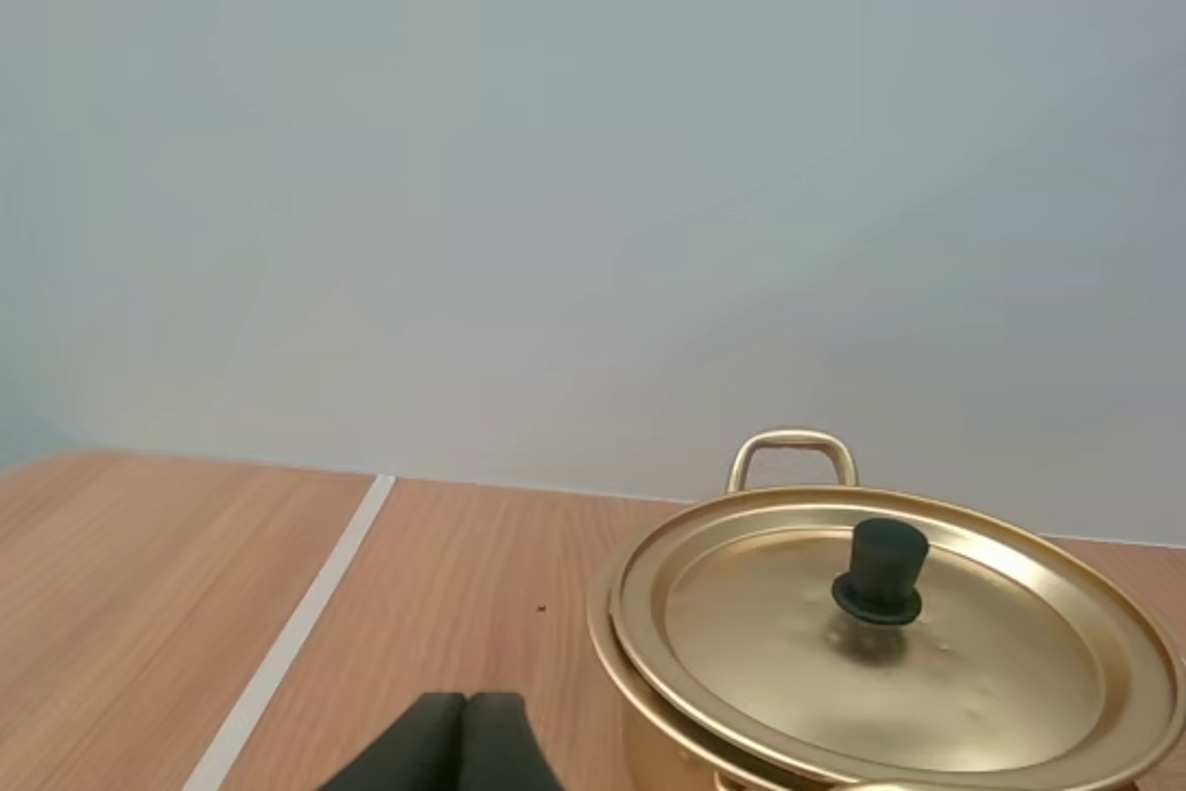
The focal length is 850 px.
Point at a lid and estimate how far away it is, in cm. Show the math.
Pixel: (855, 632)
Edge pixels: (655, 529), (1144, 768)
Size in the image = √((1144 - 655)² + (768 - 529)²) = 544 px
Physical size ≈ 16.8 cm
Depth = focal length × physical size / size in the image = 850 × 16.8 / 544 = 26.2 cm
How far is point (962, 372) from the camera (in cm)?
43.8
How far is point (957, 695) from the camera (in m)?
0.241
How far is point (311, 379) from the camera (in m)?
0.481
